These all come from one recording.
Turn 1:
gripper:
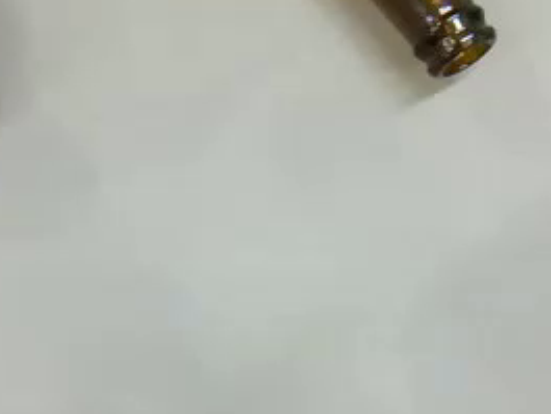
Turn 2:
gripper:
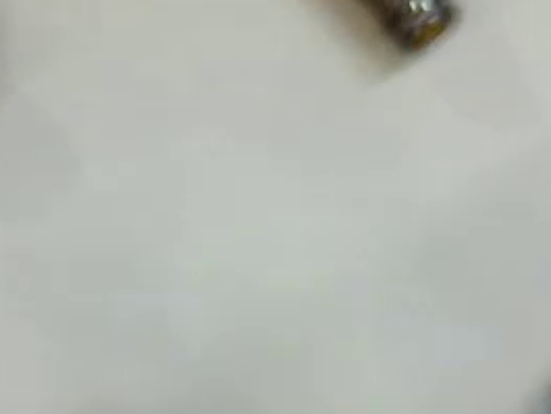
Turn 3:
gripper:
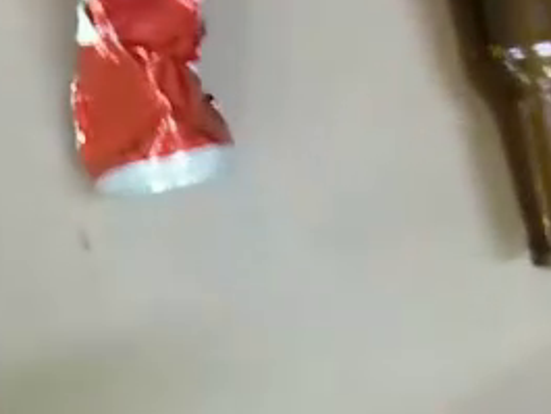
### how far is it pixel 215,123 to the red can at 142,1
4.9 centimeters.

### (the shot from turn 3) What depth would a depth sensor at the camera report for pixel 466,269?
34.2 centimeters.

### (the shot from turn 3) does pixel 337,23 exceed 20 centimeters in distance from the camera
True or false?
True.

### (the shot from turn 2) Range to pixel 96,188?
25.9 centimeters.

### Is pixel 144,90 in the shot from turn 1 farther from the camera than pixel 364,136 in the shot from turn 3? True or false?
False.

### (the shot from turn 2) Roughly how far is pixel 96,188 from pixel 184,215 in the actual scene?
3.2 centimeters.

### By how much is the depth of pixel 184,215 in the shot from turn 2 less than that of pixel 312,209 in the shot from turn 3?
5.7 centimeters.

